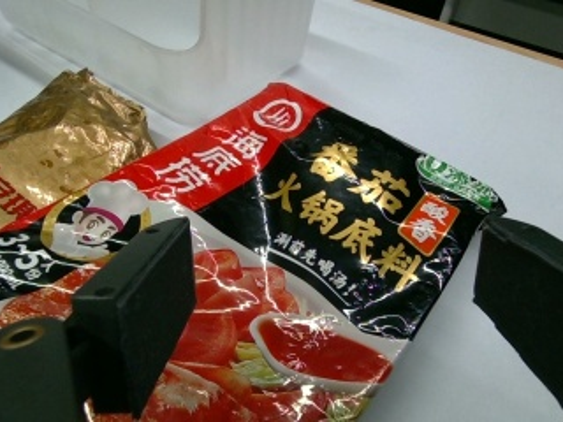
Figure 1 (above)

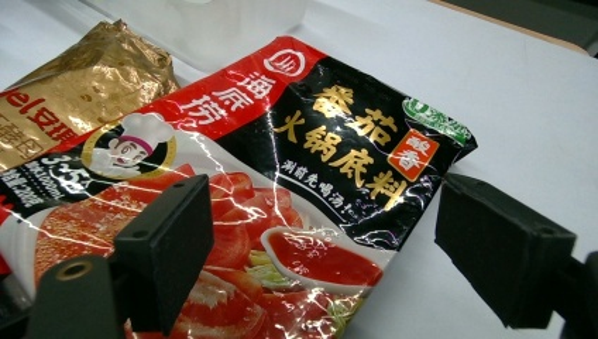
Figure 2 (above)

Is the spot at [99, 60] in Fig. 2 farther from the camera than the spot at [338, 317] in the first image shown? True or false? True
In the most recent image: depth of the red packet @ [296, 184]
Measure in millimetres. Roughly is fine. Around 144 millimetres
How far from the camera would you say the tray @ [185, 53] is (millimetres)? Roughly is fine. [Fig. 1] Around 202 millimetres
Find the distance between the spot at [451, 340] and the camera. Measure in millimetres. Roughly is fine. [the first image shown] Around 162 millimetres
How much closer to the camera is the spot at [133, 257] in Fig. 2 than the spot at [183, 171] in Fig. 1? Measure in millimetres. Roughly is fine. 112 millimetres
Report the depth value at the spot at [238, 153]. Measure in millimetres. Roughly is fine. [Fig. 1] Around 188 millimetres
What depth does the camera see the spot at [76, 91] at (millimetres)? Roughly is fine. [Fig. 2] Around 157 millimetres
